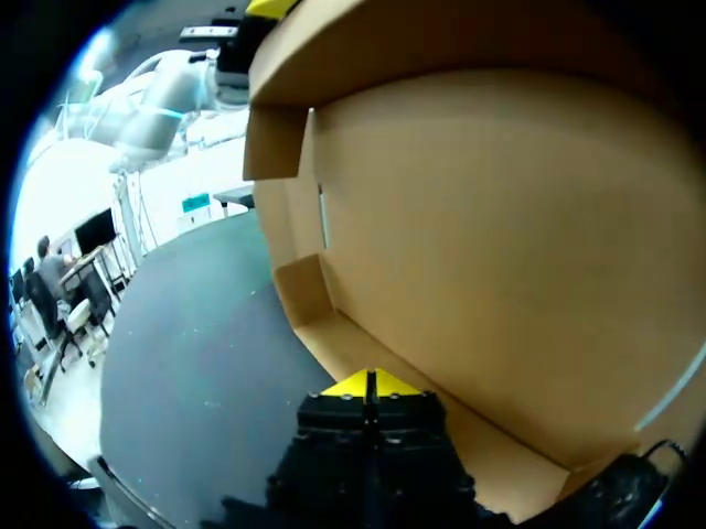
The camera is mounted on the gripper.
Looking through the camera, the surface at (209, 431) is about 0.080 metres away.
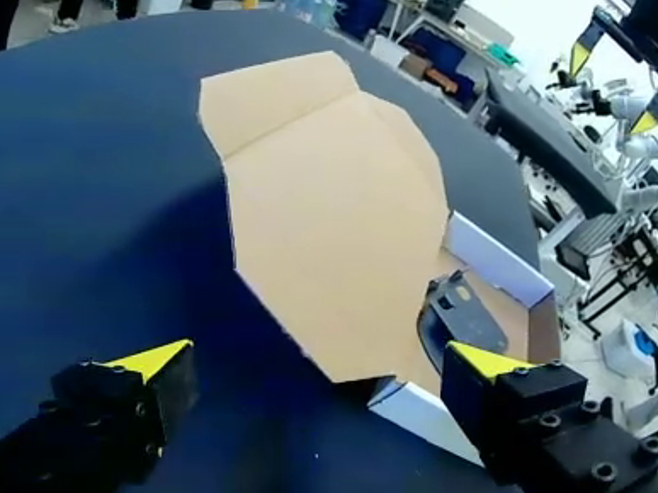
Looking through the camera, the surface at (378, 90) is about 0.567 metres away.
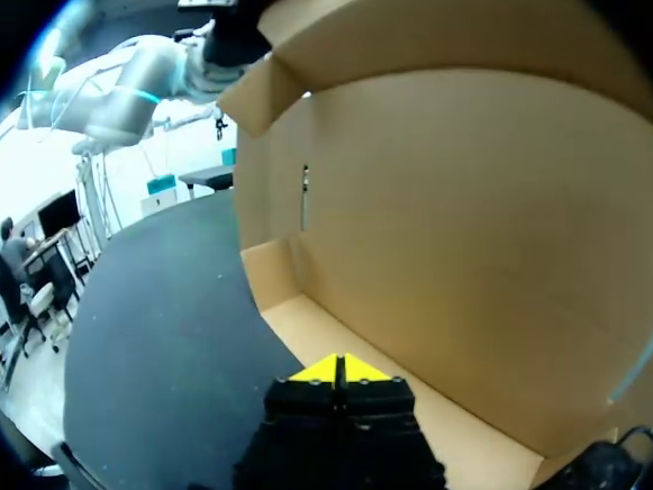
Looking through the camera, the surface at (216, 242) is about 0.274 metres away.
